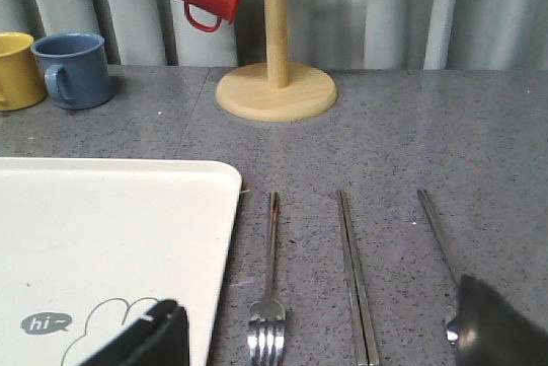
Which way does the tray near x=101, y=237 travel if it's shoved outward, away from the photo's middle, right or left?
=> left
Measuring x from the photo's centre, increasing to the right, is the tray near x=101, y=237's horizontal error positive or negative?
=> negative
